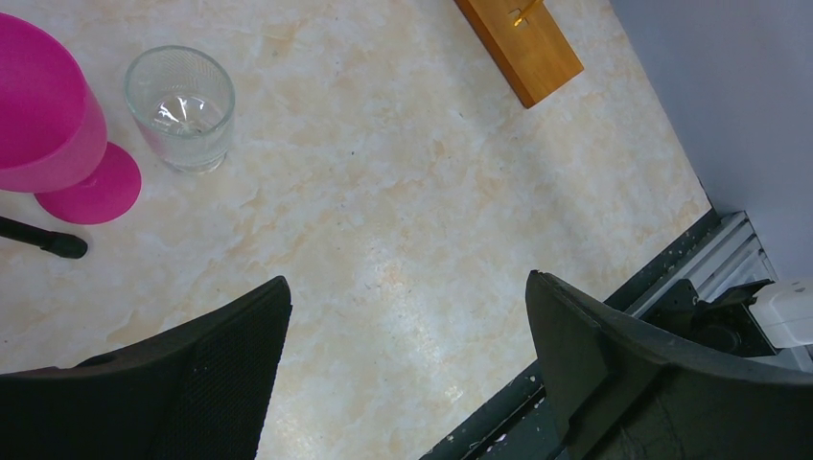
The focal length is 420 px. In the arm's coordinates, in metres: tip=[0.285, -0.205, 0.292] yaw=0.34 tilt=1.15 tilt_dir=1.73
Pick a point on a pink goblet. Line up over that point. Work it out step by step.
Pink goblet: pixel (63, 165)
Spot straight below the gripper: (302, 314)
Offset right in the picture: about -0.153 m
Offset up in the picture: about 0.069 m
Picture right, in the arm's axes = (cos(yaw), sin(yaw)) = (cos(0.34), sin(0.34)) = (0.943, 0.333)
Picture up, in the arm's axes = (-sin(yaw), cos(yaw)) = (-0.333, 0.943)
Move = offset right * picture right + offset up * picture up = -0.153 * (0.943, 0.333) + 0.069 * (-0.333, 0.943) = (-0.167, 0.014) m
Target = tip + move = (0.285, -0.205) + (-0.167, 0.014) = (0.118, -0.191) m
Length of the move = sqrt((-0.167)^2 + 0.014^2) = 0.168 m
Lined up before moving (within 0.02 m)? 0.168 >= 0.02, so no
